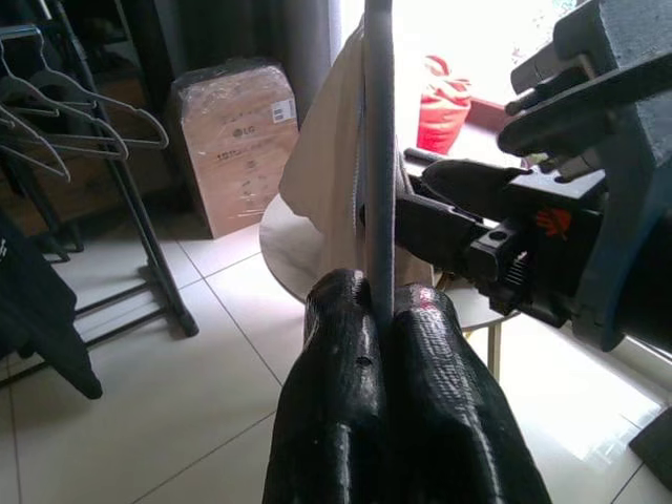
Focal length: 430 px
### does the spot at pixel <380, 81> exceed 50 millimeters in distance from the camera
Yes

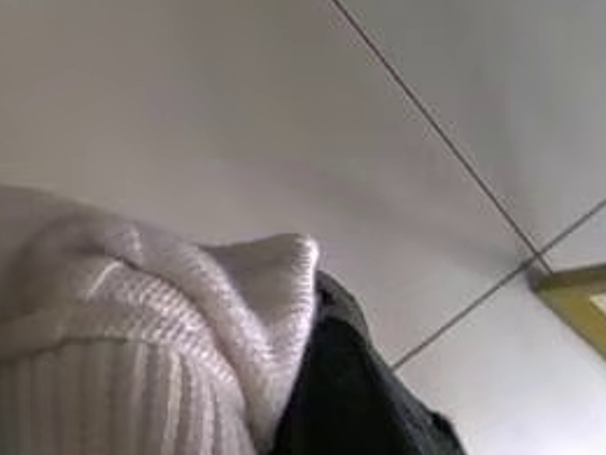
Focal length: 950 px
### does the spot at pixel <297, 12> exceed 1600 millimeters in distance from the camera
No

